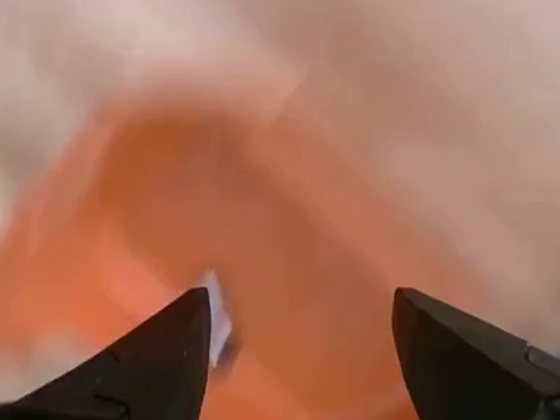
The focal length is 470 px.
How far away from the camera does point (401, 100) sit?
0.205 meters

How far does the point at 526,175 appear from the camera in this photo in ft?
0.691

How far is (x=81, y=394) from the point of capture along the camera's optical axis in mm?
59

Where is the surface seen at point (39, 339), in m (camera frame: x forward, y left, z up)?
(0.265, 0.140, -0.076)

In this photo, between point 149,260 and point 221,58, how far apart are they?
0.346 ft

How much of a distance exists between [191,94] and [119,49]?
0.121 feet

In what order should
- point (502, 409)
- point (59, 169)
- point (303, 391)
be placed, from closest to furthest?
point (502, 409), point (59, 169), point (303, 391)

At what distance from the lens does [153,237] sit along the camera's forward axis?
23.3 cm

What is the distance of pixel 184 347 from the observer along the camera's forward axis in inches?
3.16

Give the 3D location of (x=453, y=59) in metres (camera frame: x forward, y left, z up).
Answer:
(0.198, -0.071, 0.062)

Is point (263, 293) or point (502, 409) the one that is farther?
point (263, 293)

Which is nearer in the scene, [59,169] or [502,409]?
[502,409]

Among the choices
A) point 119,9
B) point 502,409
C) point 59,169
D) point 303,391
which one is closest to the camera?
point 502,409

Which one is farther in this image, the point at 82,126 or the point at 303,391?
the point at 303,391

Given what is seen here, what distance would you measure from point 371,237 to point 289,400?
0.105m

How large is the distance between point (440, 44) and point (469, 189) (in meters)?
0.065

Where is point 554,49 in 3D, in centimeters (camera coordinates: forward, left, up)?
(19.3, -11.0, 6.4)

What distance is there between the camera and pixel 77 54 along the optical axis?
0.688 ft

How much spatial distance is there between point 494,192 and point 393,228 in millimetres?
47

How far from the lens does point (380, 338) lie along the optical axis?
241 mm

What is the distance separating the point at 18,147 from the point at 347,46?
0.163 m

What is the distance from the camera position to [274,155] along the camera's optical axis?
0.713 ft

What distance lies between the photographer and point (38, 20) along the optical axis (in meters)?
0.206
